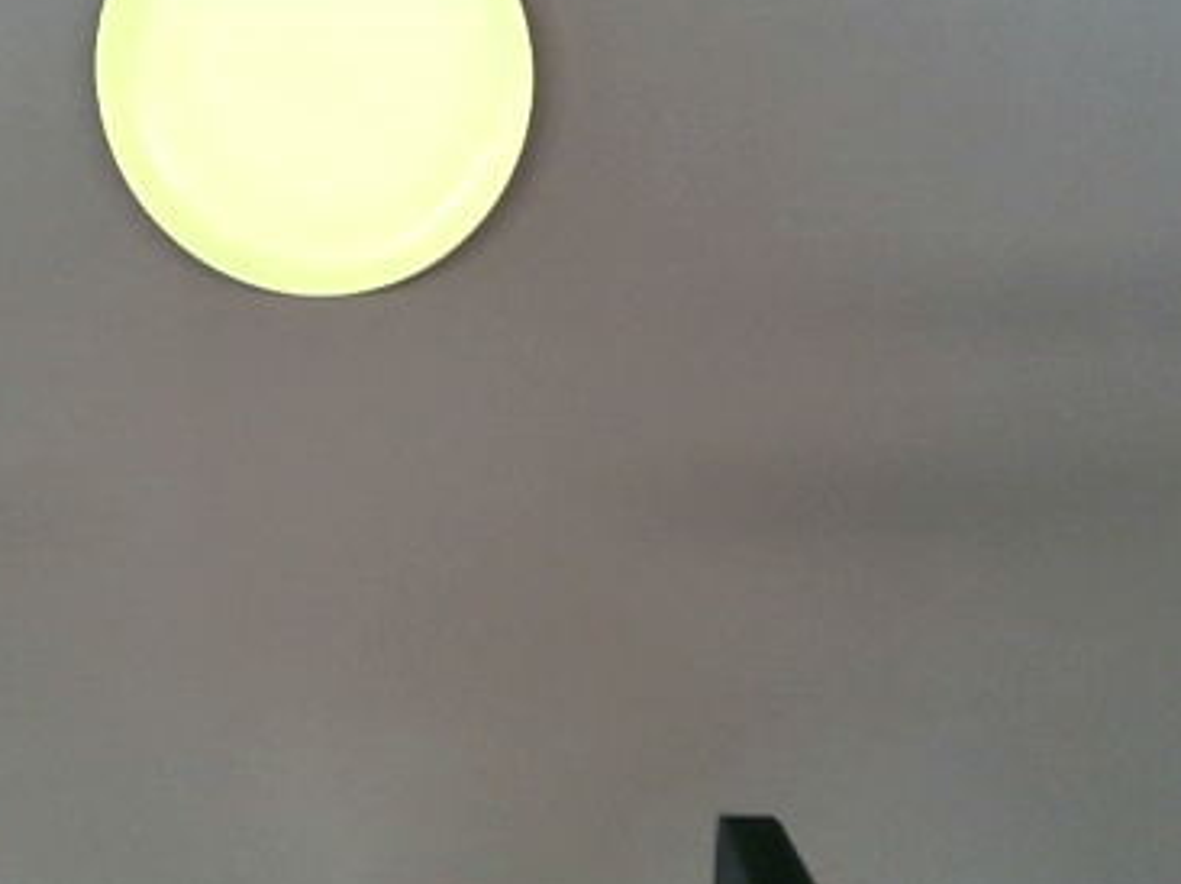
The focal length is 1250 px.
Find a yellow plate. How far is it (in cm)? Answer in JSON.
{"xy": [317, 72], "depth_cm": 54.0}
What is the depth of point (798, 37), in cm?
53.7
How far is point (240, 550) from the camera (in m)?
0.608
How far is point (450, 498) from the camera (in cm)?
59.9
